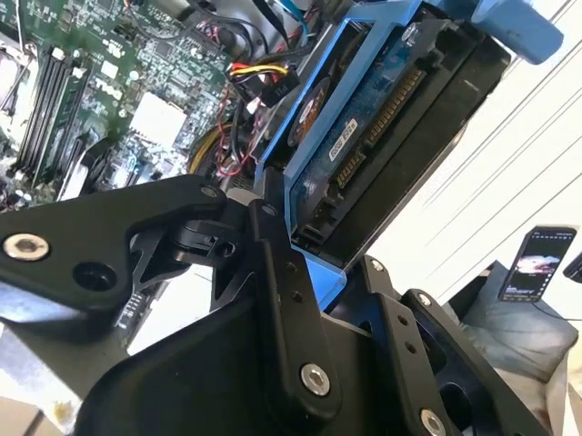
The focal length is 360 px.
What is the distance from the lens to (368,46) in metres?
0.128

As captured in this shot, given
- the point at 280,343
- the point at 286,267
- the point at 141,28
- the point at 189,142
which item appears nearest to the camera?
the point at 280,343

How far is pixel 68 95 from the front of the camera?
1.112ft

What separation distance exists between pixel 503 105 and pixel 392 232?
186 mm

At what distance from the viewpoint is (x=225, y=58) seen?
0.340m

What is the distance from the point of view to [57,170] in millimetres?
393

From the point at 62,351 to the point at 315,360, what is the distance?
0.045 metres

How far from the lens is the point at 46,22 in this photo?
1.069ft

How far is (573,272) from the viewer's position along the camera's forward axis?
1.985ft

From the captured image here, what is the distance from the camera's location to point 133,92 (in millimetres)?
355

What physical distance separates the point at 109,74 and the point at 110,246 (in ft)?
1.115

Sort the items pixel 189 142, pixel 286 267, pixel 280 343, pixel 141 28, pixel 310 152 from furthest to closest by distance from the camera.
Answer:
pixel 189 142 > pixel 141 28 > pixel 310 152 > pixel 286 267 > pixel 280 343

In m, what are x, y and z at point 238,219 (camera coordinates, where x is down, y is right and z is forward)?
(0.001, -0.016, 0.110)

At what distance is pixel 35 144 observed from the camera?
1.241 ft

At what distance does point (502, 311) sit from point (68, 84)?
0.925 meters

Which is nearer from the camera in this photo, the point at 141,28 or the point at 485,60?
the point at 485,60

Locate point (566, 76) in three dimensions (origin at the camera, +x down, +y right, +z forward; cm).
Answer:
(-14.3, 28.1, 36.1)

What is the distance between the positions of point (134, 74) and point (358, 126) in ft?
1.006

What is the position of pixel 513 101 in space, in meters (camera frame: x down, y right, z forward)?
(-0.123, 0.235, 0.375)

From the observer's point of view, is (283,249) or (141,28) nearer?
(283,249)

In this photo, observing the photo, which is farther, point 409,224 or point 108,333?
point 409,224

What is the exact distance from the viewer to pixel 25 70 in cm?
34.3
